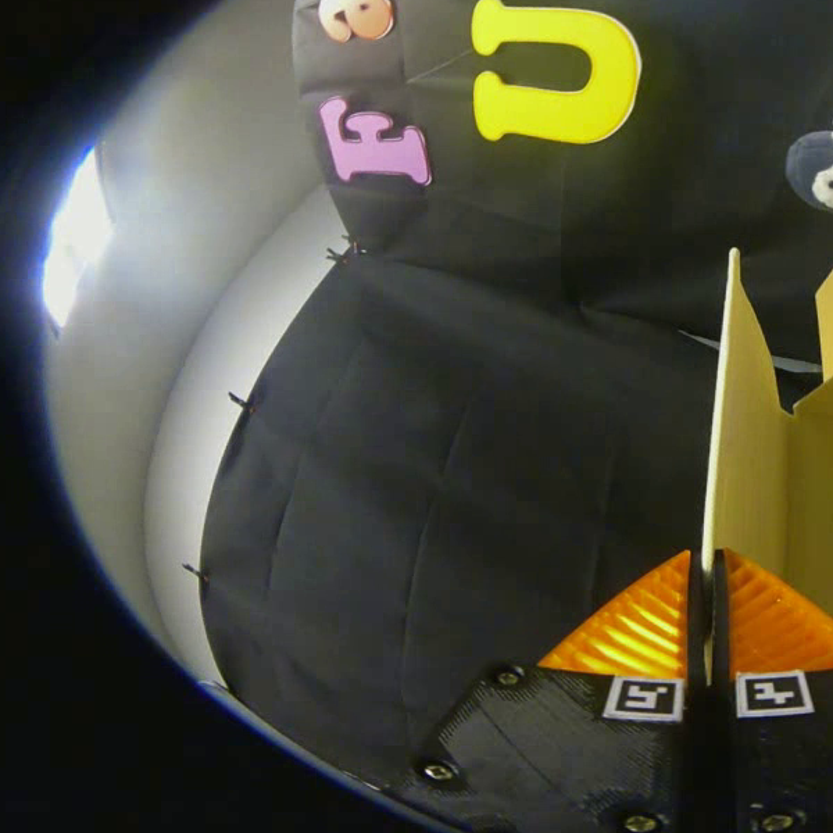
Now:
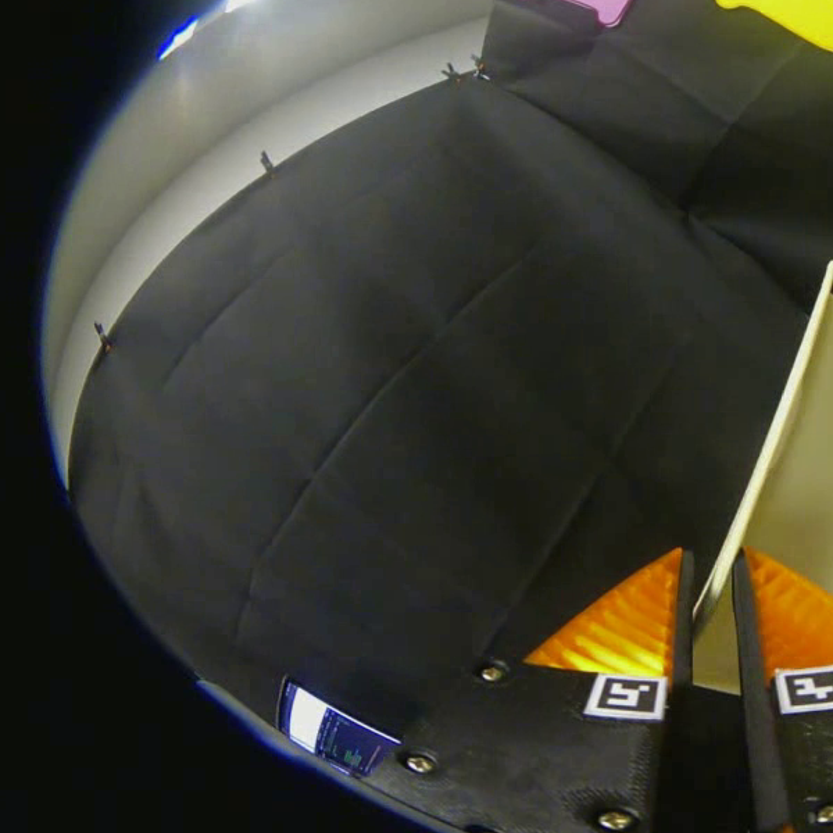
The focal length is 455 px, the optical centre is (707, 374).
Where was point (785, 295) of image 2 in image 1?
[686, 337]
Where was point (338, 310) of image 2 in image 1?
[362, 490]
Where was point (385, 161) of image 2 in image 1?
[332, 364]
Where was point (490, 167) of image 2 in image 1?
[410, 337]
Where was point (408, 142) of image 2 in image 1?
[340, 341]
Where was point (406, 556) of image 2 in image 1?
[494, 640]
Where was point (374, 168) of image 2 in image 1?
[327, 373]
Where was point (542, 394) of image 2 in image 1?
[532, 495]
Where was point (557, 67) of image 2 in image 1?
[412, 231]
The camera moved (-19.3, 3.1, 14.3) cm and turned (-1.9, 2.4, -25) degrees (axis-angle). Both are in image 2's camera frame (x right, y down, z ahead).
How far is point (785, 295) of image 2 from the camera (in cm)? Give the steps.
In image 1: (686, 337)
Lens distortion: too large to triangulate
Depth: about 89.2 cm
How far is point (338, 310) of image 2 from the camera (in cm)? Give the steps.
In image 1: (362, 490)
Lens distortion: too large to triangulate
Depth: about 49.4 cm
